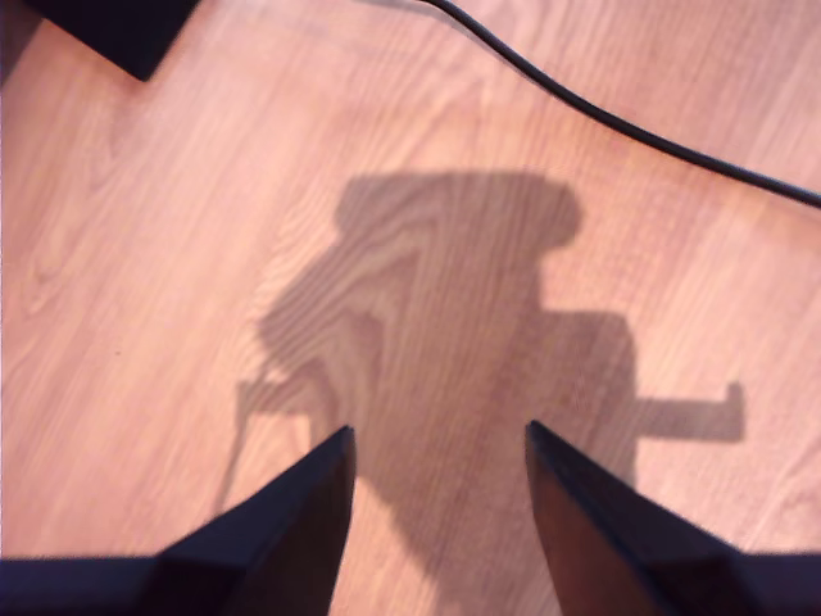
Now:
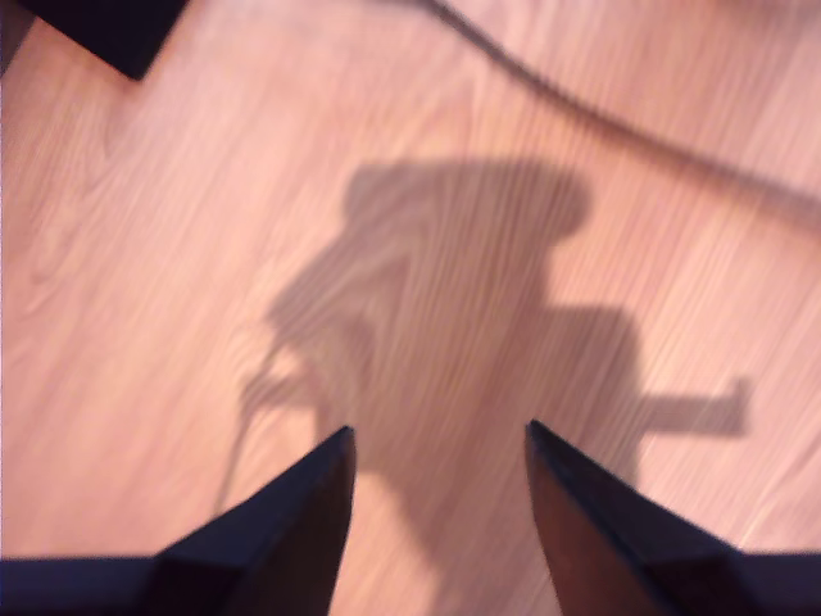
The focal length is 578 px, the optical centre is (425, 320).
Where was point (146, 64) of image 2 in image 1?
[154, 65]
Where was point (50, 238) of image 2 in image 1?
[56, 237]
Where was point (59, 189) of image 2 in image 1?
[65, 188]
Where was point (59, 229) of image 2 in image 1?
[65, 228]
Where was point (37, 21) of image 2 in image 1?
[44, 22]
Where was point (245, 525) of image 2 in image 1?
on the gripper
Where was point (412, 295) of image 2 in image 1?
[421, 290]
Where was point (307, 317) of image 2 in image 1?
[315, 313]
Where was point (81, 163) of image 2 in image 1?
[87, 162]
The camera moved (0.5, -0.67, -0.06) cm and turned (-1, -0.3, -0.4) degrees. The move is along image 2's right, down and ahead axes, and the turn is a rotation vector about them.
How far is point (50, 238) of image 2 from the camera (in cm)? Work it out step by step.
Same point in image 1: (56, 237)
Lens distortion: small
With the camera's turn undone = (56, 237) rotated by (1, 0.3, 0.4) degrees = (60, 224)
Parallax in y = 224 − 238 = -14 px
Pixels from centre = 224 − 320 = -96 px
Depth = (focal length × move down − pixels from centre × move ahead) / parallax = (578 × (-0.67) − (-96) × (-0.06)) / (-14) = (-387.26 − 5.76) / (-14) = -393.02 / (-14) = 28.1 cm
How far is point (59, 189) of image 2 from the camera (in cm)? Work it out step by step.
Same point in image 1: (65, 188)
Lens distortion: small
With the camera's turn undone = (65, 188) rotated by (1, 0.3, 0.4) degrees = (69, 175)
Parallax in y = 175 − 189 = -14 px
Pixels from centre = 175 − 320 = -145 px
Depth = (focal length × move down − pixels from centre × move ahead) / parallax = (578 × (-0.67) − (-145) × (-0.06)) / (-14) = (-387.26 − 8.7) / (-14) = -395.96 / (-14) = 28.3 cm
